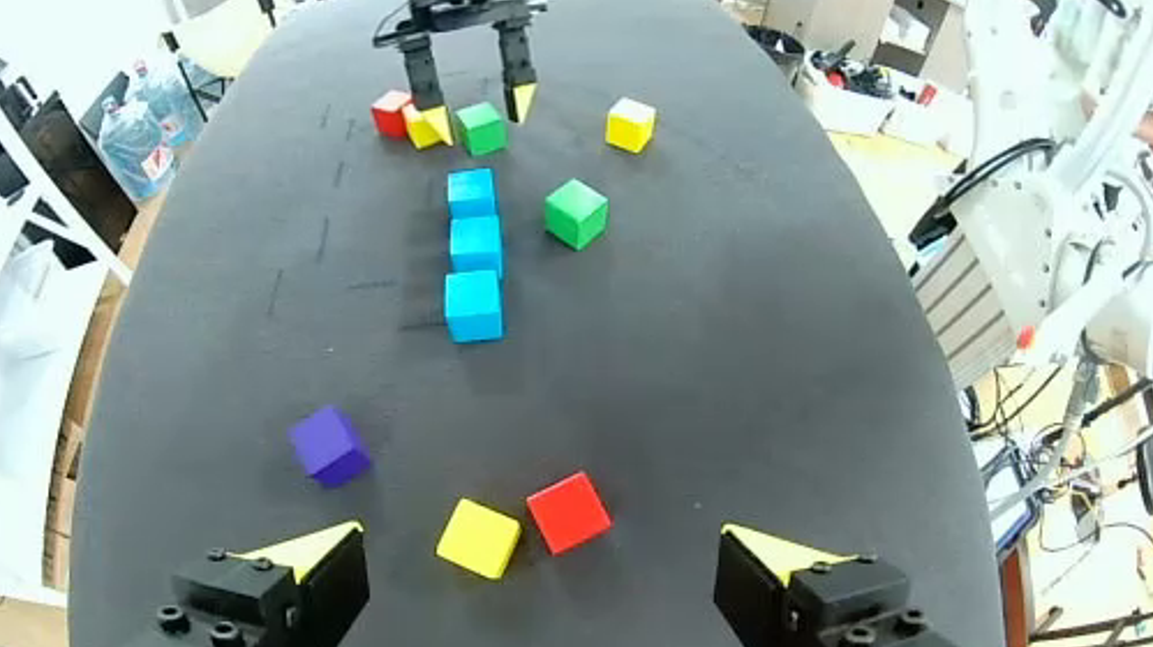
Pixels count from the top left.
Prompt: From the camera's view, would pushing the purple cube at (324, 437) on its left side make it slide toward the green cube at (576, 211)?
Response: Yes.

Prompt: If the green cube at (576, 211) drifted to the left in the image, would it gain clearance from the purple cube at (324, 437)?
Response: No.

